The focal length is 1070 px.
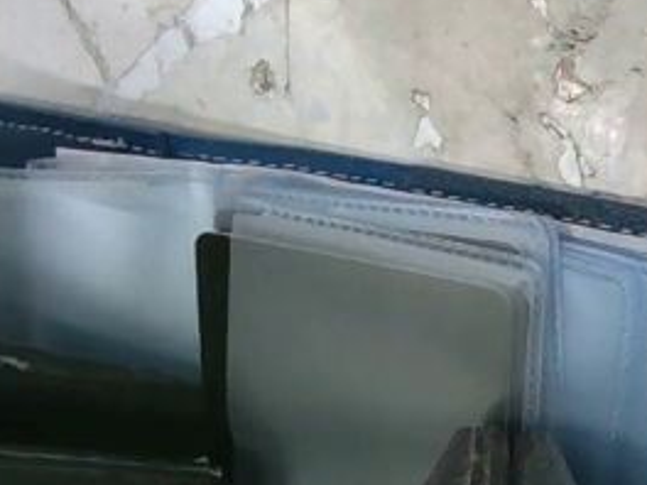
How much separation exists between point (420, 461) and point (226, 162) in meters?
0.057

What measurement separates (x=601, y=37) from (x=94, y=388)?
9.4 cm

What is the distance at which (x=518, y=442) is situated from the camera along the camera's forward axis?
0.134m

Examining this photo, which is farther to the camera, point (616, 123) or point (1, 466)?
point (1, 466)

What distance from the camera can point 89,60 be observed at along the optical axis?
196 millimetres

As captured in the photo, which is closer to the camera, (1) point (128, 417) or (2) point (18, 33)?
(1) point (128, 417)

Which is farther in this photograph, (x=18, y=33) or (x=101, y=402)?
(x=18, y=33)

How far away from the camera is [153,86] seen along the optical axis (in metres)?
0.188

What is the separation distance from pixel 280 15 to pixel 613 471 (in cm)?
8.3

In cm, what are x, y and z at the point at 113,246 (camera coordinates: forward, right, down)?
(18.4, -3.3, 0.1)

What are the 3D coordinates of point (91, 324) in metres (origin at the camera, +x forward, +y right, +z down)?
(0.189, -0.037, 0.014)

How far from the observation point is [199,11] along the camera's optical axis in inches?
6.94

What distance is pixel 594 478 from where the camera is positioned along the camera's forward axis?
0.143 meters

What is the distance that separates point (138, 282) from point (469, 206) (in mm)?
61

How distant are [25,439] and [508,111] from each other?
0.091 meters

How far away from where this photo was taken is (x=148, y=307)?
183 mm

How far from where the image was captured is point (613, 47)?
13.2 centimetres

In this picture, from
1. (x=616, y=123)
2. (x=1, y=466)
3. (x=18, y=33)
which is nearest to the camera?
(x=616, y=123)

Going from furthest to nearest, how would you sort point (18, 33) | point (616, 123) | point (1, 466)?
1. point (18, 33)
2. point (1, 466)
3. point (616, 123)

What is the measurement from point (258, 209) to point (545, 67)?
0.052 m

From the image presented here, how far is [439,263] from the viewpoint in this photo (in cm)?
15.0

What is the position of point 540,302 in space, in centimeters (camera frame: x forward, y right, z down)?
(14.3, 3.0, 0.8)

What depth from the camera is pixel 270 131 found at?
0.568 ft
